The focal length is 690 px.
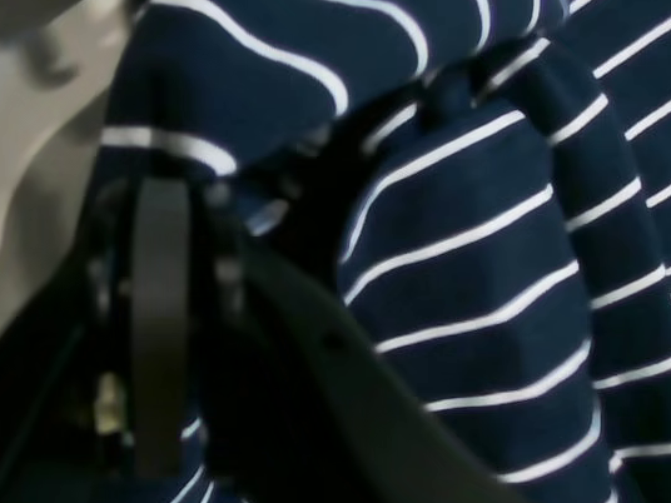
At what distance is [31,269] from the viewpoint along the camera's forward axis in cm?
23.6

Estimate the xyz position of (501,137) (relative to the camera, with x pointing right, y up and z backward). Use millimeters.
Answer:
(50, 36, -235)

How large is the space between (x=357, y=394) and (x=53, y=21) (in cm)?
22.1

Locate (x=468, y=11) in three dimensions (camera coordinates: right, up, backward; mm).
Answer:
(36, 69, -215)

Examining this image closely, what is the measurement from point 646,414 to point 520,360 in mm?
73

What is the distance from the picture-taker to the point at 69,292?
85mm

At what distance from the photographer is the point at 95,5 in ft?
0.802

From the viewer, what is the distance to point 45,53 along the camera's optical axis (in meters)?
0.240

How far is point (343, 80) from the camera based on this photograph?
18.9 cm

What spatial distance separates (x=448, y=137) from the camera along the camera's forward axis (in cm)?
22.8

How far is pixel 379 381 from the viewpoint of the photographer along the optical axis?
7.7 centimetres

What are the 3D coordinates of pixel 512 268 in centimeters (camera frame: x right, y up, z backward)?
(5.2, -0.6, -22.8)

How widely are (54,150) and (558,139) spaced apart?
17.7 centimetres

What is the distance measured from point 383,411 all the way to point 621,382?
0.720ft

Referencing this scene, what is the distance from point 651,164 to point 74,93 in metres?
0.214

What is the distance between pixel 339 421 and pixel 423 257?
156 millimetres

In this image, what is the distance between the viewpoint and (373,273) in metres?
0.222

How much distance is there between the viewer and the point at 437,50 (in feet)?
0.686
